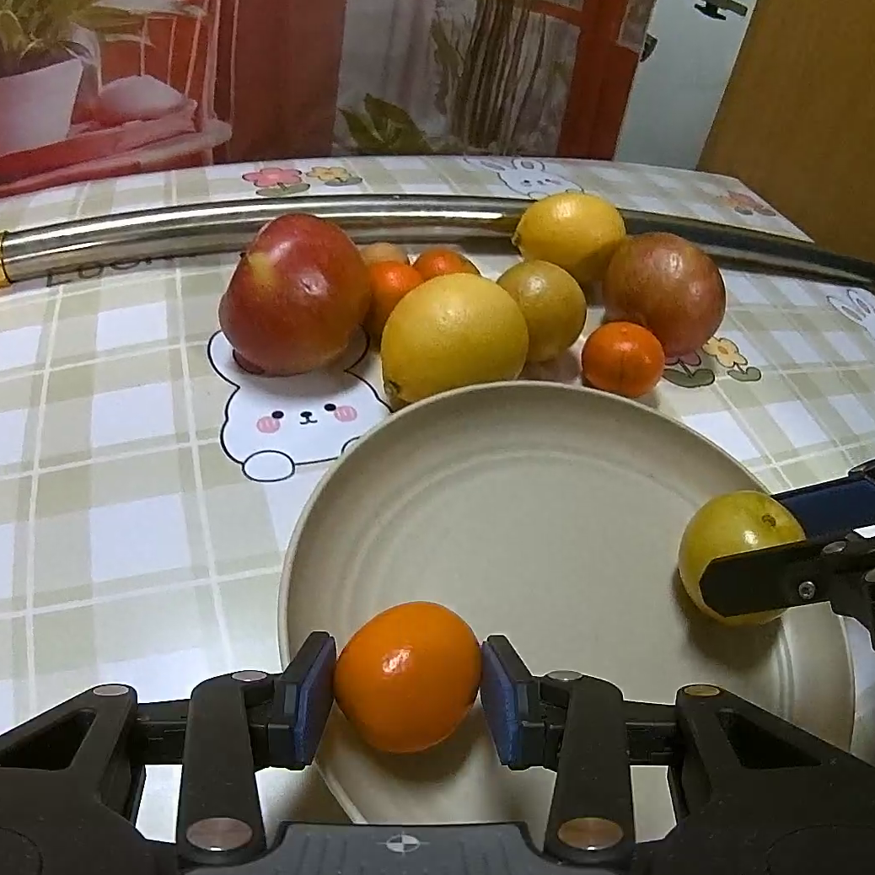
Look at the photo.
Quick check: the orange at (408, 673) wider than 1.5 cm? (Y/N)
Y
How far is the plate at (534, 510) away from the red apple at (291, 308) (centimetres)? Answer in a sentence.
The distance is about 11.8 cm.
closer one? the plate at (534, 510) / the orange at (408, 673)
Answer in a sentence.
The orange is closer.
